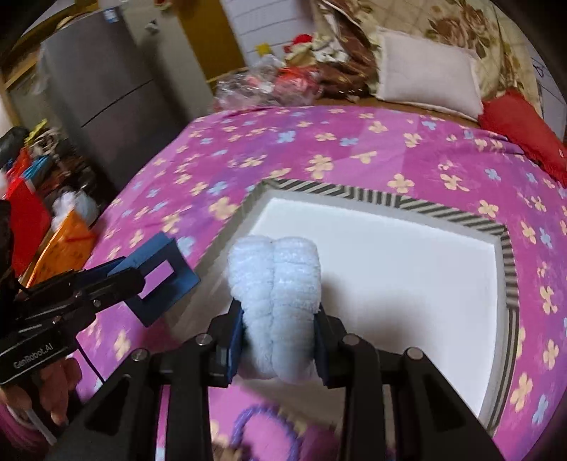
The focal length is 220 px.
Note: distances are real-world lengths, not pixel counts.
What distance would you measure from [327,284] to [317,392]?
105 millimetres

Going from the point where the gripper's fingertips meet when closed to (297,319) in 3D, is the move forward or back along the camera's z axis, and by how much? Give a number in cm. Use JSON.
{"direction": "back", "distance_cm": 3.4}

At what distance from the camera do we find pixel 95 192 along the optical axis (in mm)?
887

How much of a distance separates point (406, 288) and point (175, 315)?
23.7 cm

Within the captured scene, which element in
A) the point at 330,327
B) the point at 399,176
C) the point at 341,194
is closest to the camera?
the point at 330,327

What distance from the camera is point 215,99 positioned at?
816 millimetres

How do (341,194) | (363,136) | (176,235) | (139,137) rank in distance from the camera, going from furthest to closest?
(139,137)
(363,136)
(176,235)
(341,194)

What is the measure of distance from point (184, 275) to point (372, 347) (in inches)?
5.76

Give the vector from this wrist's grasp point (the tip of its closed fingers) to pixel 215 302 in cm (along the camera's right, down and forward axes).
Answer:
(-6.7, 3.1, 10.3)

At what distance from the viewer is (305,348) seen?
9.1 centimetres

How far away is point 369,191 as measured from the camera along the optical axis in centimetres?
22.2

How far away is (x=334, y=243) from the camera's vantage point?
236 millimetres

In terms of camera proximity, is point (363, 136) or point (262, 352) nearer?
point (262, 352)

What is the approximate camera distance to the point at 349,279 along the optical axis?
8.09 inches

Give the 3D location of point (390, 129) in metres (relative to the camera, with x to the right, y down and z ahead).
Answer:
(0.241, -0.233, 0.357)

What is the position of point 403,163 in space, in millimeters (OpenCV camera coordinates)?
(200, -123, 276)

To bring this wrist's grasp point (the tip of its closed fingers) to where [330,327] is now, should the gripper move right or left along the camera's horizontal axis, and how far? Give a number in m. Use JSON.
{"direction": "right", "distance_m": 0.024}

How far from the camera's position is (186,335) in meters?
0.214

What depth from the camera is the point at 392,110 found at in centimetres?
41.8

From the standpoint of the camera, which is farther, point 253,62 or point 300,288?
point 253,62

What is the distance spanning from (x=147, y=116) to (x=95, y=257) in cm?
104.4

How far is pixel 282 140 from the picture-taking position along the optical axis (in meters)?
0.434

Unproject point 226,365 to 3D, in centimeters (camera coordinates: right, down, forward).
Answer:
(-1.7, 4.5, 7.0)

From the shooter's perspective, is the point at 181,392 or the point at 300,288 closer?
the point at 181,392

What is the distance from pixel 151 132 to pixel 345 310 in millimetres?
1398

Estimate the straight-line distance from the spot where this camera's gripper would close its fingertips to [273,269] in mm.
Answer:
29

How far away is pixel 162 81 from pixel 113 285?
179.7 centimetres
